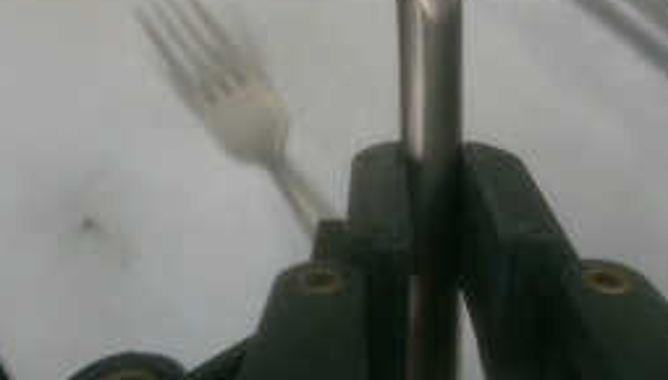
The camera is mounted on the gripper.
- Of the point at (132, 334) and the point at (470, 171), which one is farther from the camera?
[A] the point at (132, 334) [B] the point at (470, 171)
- A
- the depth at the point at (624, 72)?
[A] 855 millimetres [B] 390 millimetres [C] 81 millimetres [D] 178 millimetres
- D
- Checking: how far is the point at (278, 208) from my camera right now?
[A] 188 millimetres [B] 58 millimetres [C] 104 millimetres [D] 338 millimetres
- A
